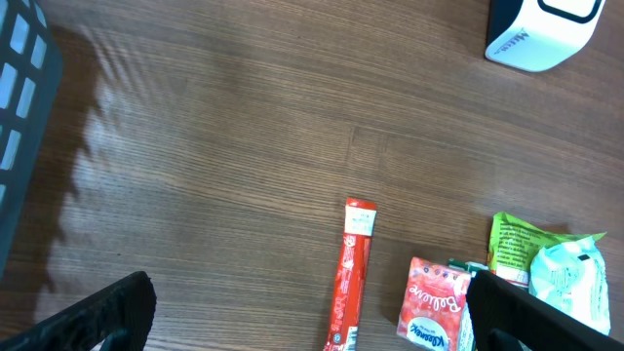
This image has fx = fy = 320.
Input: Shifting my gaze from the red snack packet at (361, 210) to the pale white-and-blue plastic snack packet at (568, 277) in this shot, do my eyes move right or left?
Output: right
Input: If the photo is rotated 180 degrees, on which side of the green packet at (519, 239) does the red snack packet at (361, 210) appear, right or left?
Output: right
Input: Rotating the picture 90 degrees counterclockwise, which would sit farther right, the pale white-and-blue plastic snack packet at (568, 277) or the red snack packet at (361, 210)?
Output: the pale white-and-blue plastic snack packet
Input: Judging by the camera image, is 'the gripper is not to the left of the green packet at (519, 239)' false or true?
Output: false
